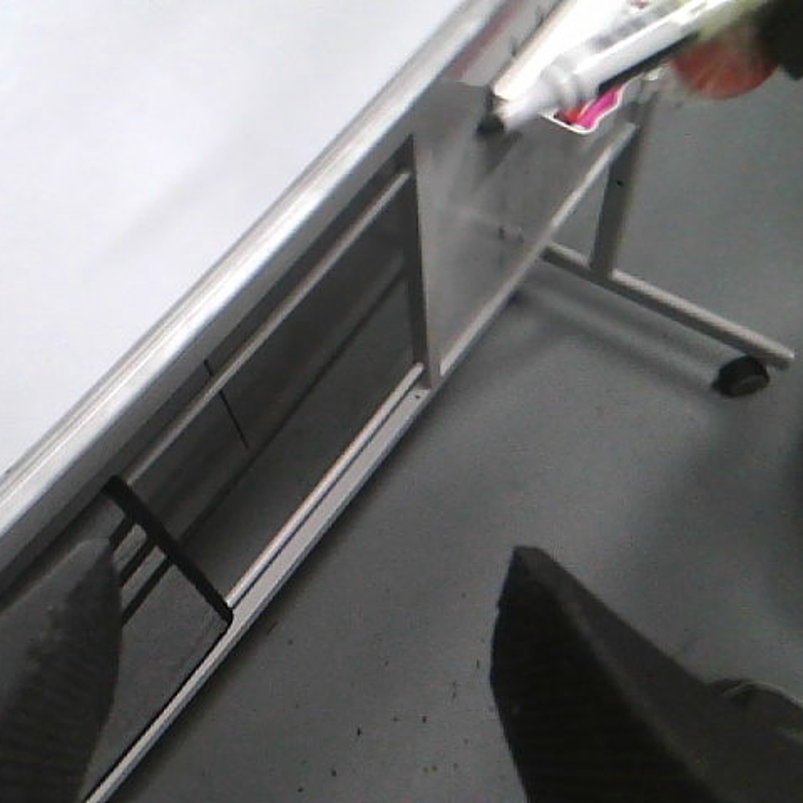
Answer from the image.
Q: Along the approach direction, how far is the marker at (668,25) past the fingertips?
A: Close to 116 millimetres.
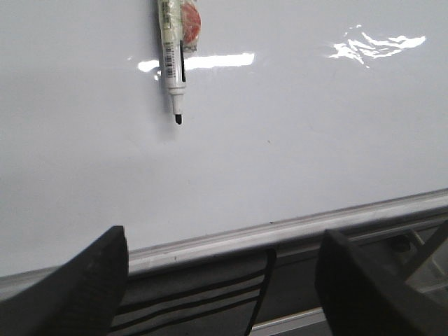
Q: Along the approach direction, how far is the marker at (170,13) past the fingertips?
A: Close to 154 millimetres.
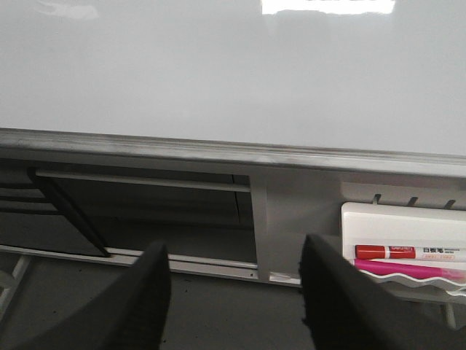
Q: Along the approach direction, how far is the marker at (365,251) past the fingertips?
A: Close to 251 millimetres.
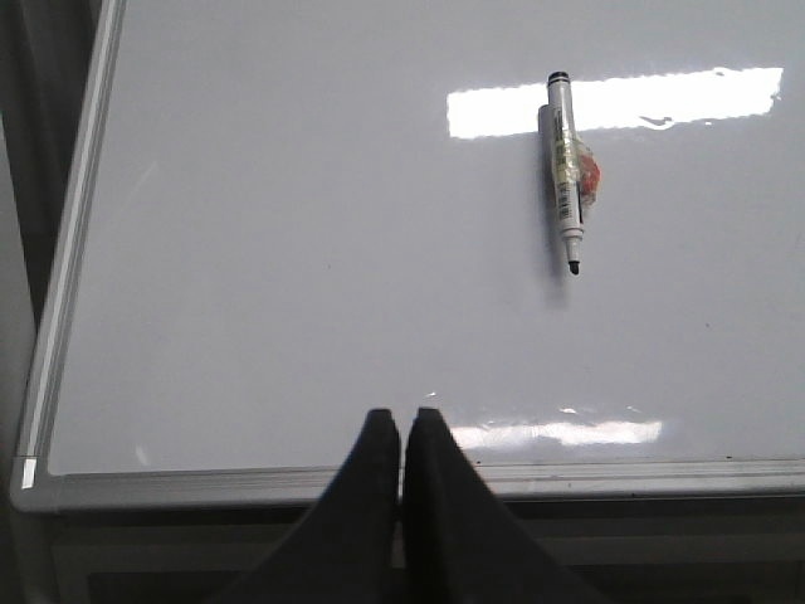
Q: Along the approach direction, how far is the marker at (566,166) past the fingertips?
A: Close to 275 millimetres.
